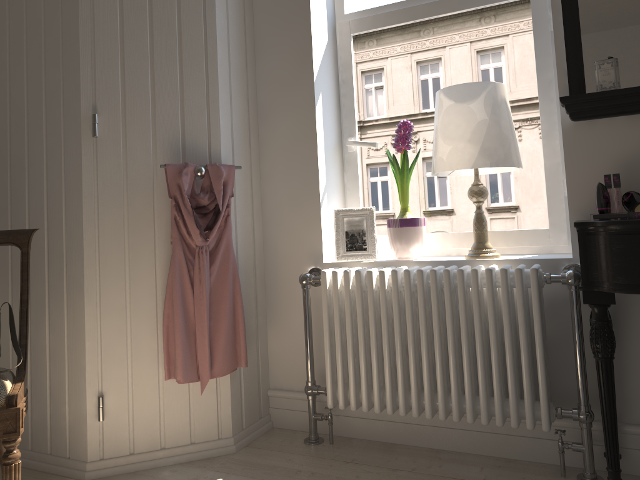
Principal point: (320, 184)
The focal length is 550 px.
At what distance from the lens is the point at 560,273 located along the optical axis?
181 centimetres

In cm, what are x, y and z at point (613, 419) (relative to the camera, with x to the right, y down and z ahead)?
(82, 65, 153)

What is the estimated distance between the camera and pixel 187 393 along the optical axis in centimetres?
209

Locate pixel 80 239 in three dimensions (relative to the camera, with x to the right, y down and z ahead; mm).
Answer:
(-877, 203, 2024)

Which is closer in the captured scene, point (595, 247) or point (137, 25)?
point (595, 247)

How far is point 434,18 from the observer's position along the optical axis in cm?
240

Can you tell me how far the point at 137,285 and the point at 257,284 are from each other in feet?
1.70

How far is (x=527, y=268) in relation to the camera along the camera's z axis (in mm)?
1951

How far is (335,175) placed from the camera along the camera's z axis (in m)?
2.48

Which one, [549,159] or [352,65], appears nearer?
[549,159]

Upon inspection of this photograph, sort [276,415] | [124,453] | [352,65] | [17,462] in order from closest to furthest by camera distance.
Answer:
1. [17,462]
2. [124,453]
3. [276,415]
4. [352,65]

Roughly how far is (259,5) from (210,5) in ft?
1.05

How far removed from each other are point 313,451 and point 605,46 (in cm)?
179

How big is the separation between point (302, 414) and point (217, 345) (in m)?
0.51

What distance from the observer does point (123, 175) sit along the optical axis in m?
2.09

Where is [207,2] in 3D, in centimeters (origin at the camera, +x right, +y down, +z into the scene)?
(-46, -74, 224)

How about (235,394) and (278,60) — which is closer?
(235,394)

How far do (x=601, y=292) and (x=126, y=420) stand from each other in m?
1.66

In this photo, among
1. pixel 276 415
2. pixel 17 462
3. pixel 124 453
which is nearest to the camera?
pixel 17 462

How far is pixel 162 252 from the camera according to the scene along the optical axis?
2.10m

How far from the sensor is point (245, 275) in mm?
2292

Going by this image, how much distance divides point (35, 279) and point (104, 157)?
0.55 meters

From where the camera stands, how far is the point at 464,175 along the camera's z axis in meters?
2.30
